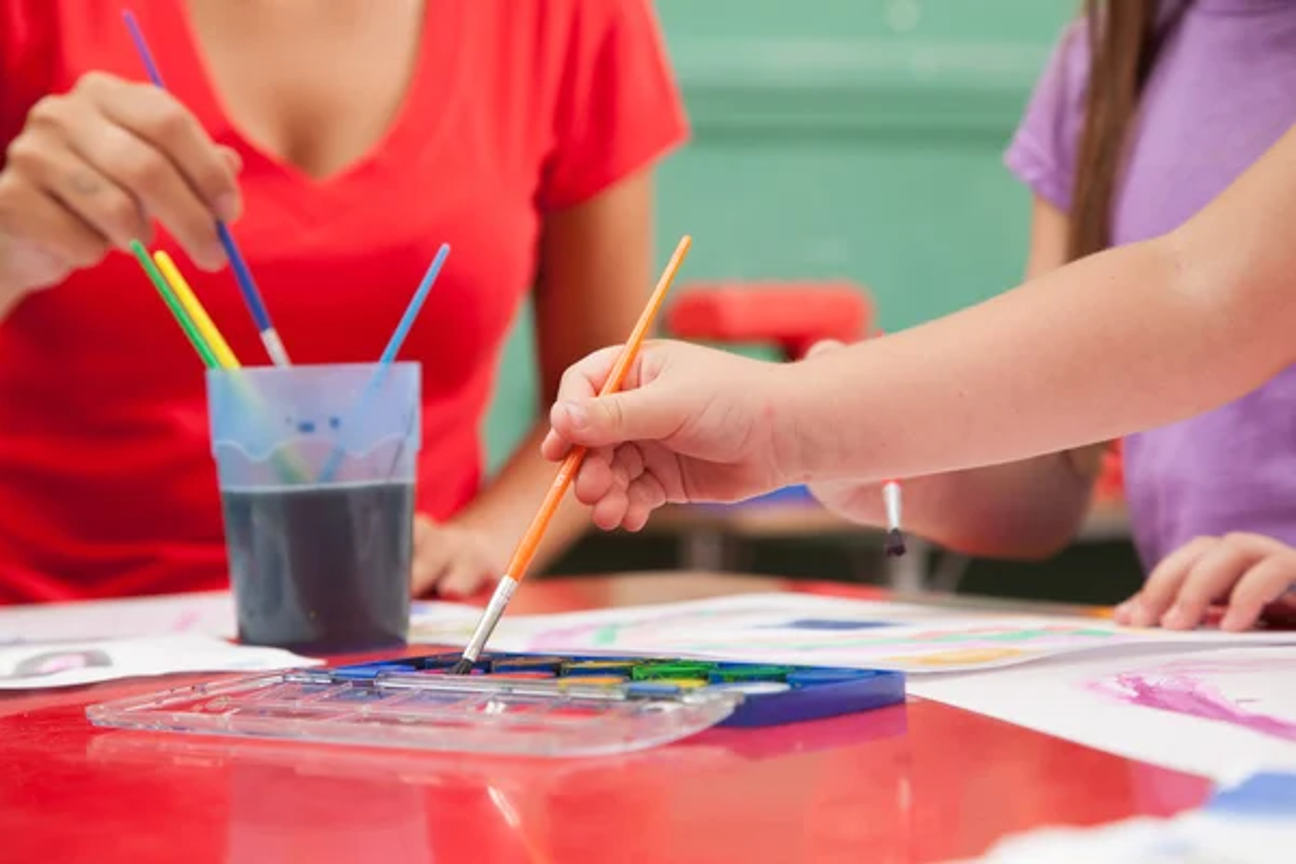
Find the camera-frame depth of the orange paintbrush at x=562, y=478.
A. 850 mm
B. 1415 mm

A

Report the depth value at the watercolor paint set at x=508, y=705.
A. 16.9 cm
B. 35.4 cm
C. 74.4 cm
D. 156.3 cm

C

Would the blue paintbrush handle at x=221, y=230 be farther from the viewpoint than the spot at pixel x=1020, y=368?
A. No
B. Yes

B

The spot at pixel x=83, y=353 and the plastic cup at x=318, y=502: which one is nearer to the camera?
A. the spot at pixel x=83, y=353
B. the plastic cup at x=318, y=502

B

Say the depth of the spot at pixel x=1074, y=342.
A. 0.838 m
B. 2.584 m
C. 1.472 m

A

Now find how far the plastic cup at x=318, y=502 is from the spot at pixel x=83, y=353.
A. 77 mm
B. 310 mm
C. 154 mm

B

